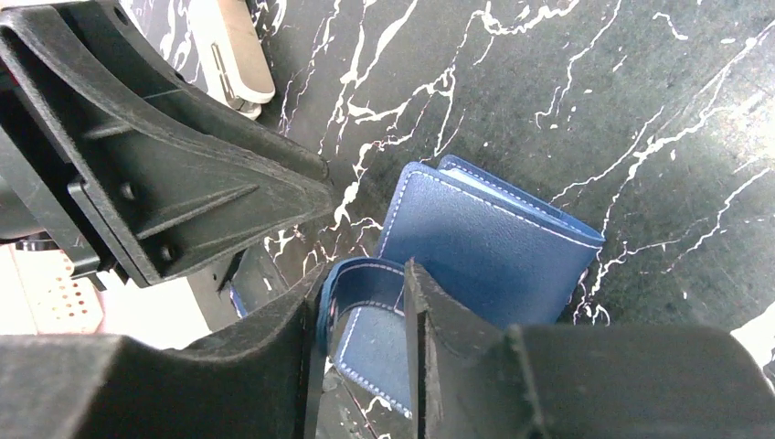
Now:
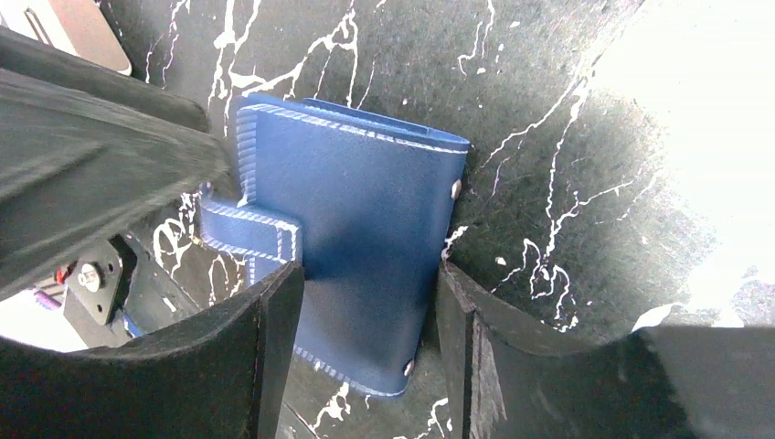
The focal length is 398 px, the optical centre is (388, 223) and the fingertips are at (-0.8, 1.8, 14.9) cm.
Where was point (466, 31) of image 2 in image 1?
[545, 92]
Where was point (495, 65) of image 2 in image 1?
[567, 123]
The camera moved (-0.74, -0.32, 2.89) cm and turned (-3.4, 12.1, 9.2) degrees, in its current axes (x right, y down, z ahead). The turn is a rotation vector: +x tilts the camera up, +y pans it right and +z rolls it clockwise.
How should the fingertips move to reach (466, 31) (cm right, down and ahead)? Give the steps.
Same point in image 1: (545, 92)
Lens distortion: small
Corrected for the turn = (545, 92) rotated by (3.4, -12.1, -9.2) degrees = (433, 57)
Shift in x = 433 - 466 = -33 px
Pixels from centre = 433 - 388 = 45 px
Depth = (focal length * move right - pixels from centre * move ahead) / shift = (398 * (-0.74) - 45 * 2.89) / (-33) = (-294.52 - 130.05) / (-33) = -424.57 / (-33) = 12.9 cm
Right of the camera = (x - centre x) * depth / focal length = (466 - 388) * 12.9 / 398 = 2.5 cm
Down from the camera = (y - centre y) * depth / focal length = (31 - 223) * 12.9 / 398 = -6.2 cm
From the fingertips = (right, down, depth) - fingertips = (2.5, -6.2, 12.9) - (-0.8, 1.8, 14.9) = (3.3, -8.0, -2.0) cm
Would closing now pinch that exact spot? no
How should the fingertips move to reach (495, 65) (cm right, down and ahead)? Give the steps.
Same point in image 1: (567, 123)
Lens distortion: small
Corrected for the turn = (567, 123) rotated by (3.4, -12.1, -9.2) degrees = (457, 85)
Shift in x = 457 - 495 = -38 px
Pixels from centre = 457 - 388 = 69 px
Depth = (focal length * move right - pixels from centre * move ahead) / shift = (398 * (-0.74) - 69 * 2.89) / (-38) = (-294.52 - 199.41) / (-38) = -493.93 / (-38) = 13.0 cm
Right of the camera = (x - centre x) * depth / focal length = (495 - 388) * 13.0 / 398 = 3.5 cm
Down from the camera = (y - centre y) * depth / focal length = (65 - 223) * 13.0 / 398 = -5.2 cm
From the fingertips = (right, down, depth) - fingertips = (3.5, -5.2, 13.0) - (-0.8, 1.8, 14.9) = (4.3, -7.0, -1.9) cm
Would closing now pinch that exact spot? no
